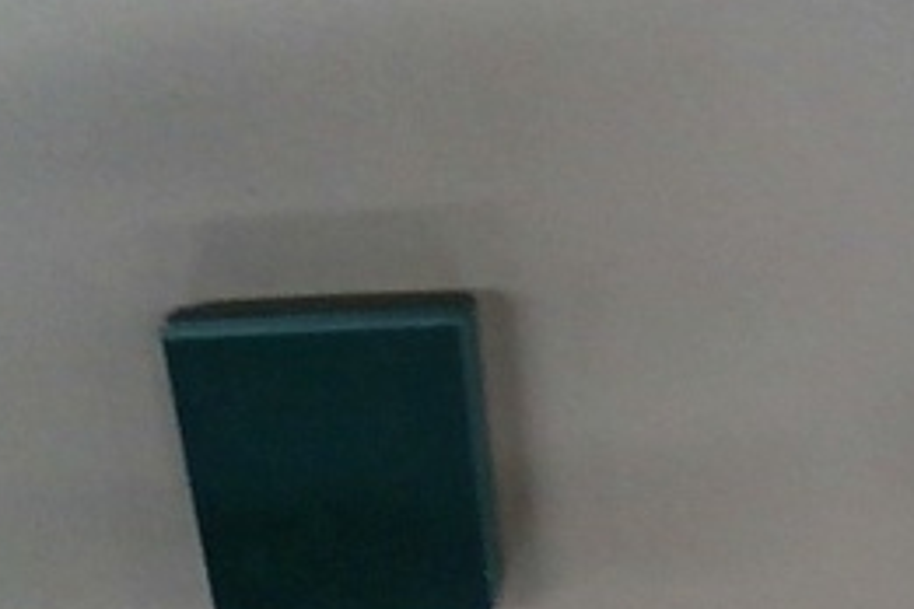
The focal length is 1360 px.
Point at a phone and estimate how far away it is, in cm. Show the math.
Position in the image: (344, 467)
Endpoints: (186, 478), (493, 456)
Apparent span = sqrt((493 - 186)^2 + (478 - 456)^2) = 308 px
True span ≈ 7.2 cm
Depth = focal length * true span / apparent span = 1360 * 7.2 / 308 = 31.8 cm
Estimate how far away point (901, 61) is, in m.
0.290
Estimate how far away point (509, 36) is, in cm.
29.3
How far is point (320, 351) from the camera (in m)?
0.305
